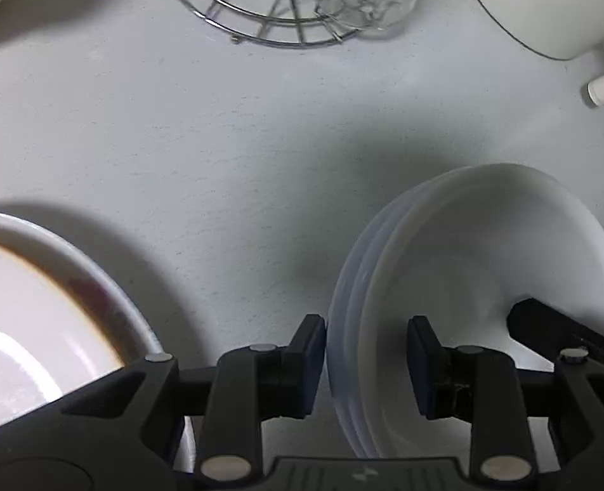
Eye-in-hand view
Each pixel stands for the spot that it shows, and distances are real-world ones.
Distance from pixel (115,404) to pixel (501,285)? 15 centimeters.
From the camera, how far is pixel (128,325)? 19 centimeters.
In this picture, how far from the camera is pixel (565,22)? 31 centimeters.
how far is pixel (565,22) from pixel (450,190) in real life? 29 centimeters.
